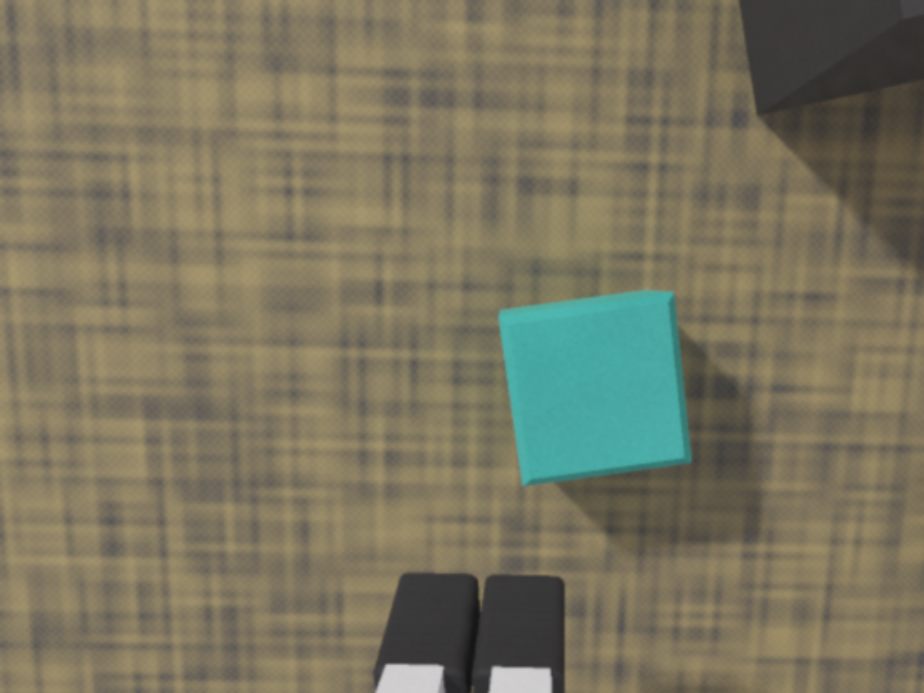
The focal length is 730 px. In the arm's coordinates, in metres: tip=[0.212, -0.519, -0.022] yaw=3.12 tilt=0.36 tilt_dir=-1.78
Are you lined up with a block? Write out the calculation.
Block: at (595, 386)
Going straight down, the gripper lands at: (491, 489)
Error right in the image ≈ 0.017 m
Error up in the image ≈ 0.025 m
Image right, in the arm's axes = (cos(yaw), sin(yaw)) = (cos(3.12), sin(3.12)) = (-1.000, 0.022)
Image up, in the arm's axes = (-sin(yaw), cos(yaw)) = (-0.022, -1.000)
Move = error right × image right + error up × image up = 0.017 × (-1.000, 0.022) + 0.025 × (-0.022, -1.000) = (-0.018, -0.025) m
New position = tip + move = (0.212, -0.519) + (-0.018, -0.025) = (0.194, -0.544) m
Length of the move = √((-0.018)² + (-0.025)²) = 0.031 m
Lined up (within 0.02 m)? 0.031 ≥ 0.02, so no
